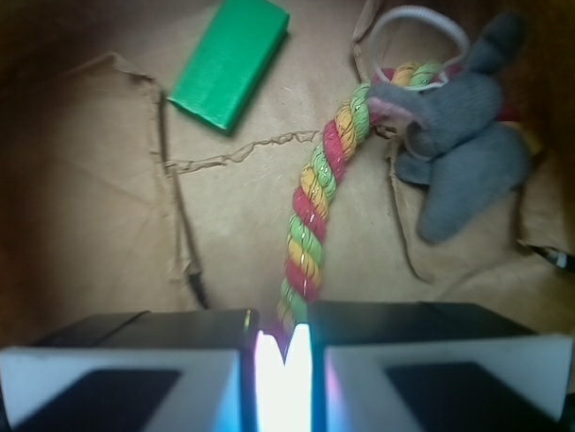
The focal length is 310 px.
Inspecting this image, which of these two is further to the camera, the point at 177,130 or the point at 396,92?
the point at 177,130

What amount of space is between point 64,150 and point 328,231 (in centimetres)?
13.4

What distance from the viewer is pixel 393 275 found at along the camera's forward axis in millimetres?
152

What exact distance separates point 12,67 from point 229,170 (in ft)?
0.393

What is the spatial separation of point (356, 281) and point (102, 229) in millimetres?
125

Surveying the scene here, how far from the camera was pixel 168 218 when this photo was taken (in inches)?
5.69

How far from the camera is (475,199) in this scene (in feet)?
0.414

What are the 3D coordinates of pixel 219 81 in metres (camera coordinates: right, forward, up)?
(-0.030, 0.135, 0.059)

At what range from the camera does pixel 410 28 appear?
0.484 ft

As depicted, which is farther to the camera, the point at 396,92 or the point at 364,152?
the point at 364,152

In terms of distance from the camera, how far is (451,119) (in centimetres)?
11.3

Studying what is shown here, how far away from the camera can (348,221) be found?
151 mm

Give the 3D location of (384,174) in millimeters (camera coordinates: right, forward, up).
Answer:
(47, 152, 20)

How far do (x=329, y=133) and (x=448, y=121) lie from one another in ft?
0.155

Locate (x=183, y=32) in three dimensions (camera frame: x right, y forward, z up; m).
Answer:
(-0.050, 0.145, 0.089)

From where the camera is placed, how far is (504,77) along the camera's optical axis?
0.141 m

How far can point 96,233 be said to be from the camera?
0.143 metres

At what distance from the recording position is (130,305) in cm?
14.3

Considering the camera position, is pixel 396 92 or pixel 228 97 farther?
pixel 228 97

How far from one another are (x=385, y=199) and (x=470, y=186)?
0.038m

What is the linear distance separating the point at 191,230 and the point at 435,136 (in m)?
0.112
